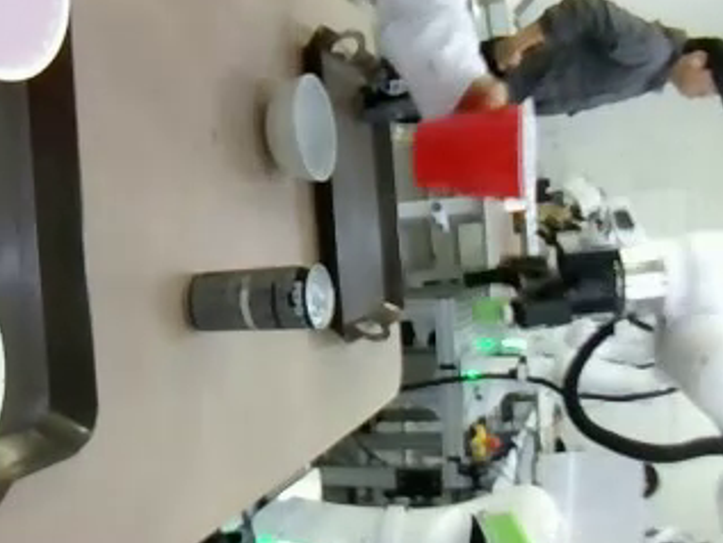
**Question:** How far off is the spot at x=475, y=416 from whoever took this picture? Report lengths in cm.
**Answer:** Approximately 293.2 centimeters.

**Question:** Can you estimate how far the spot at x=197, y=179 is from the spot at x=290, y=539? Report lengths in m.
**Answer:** Approximately 0.640 meters.

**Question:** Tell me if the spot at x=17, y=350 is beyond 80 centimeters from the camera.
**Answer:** No.

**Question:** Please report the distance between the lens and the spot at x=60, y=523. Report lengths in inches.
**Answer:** Approximately 21.1 inches.

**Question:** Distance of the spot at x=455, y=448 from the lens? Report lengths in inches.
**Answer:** Approximately 114.7 inches.

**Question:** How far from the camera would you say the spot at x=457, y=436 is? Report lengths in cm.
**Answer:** Approximately 291.3 centimeters.

